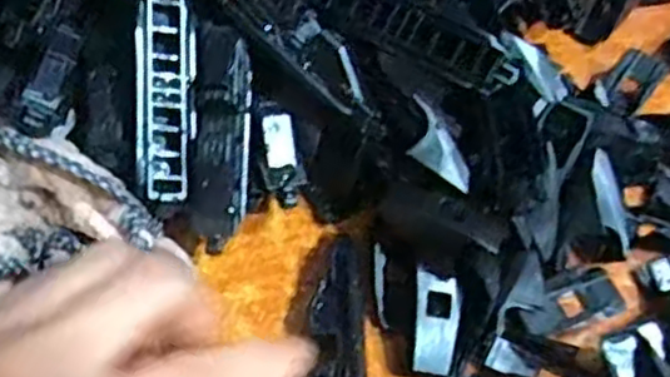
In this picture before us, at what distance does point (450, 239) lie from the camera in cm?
27.4

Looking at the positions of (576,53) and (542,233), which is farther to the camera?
(576,53)

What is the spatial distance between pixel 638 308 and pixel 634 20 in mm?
148

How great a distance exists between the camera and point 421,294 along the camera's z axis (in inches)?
10.85

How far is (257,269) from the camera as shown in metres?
0.297

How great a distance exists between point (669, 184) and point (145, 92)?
201mm

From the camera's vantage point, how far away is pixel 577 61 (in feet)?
1.203

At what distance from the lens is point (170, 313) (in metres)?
0.207

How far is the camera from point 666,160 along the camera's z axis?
1.071 ft

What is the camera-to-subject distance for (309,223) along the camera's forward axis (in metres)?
0.309

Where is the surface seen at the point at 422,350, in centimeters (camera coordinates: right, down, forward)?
(2.9, 5.3, 27.2)

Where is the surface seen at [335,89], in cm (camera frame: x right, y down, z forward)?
(0.0, -3.4, 28.4)

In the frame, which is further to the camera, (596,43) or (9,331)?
(596,43)

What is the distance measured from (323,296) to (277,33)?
3.71 inches

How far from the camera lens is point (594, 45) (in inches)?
14.63

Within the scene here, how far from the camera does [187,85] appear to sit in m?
0.283

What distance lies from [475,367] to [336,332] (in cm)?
4.9

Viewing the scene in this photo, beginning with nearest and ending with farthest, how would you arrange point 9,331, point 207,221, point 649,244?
1. point 9,331
2. point 207,221
3. point 649,244

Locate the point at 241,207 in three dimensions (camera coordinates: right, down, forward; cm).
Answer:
(-3.2, 0.6, 28.0)

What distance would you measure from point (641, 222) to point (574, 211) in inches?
1.56

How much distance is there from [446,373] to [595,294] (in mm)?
68

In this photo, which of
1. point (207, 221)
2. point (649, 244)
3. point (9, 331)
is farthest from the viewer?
point (649, 244)

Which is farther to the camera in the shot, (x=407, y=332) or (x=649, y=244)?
(x=649, y=244)
